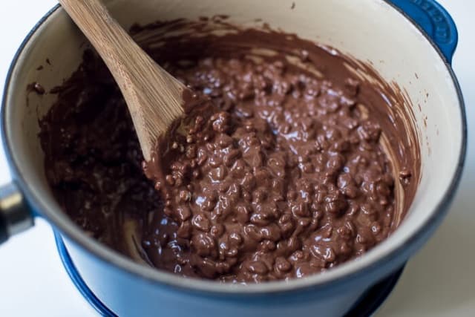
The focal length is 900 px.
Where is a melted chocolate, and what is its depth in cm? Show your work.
Pixel: (236, 158)
Edge pixels: (46, 155), (417, 161)
Size in the image = sqrt((417 - 46)**2 + (161 - 155)**2) = 371 px
Actual size ~ 16.5 cm
Distance = focal length * actual size / size in the image = 900 * 16.5 / 371 = 40.0 cm
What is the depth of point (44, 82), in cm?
36.8
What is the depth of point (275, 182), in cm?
38.4
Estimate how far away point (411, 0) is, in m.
0.380
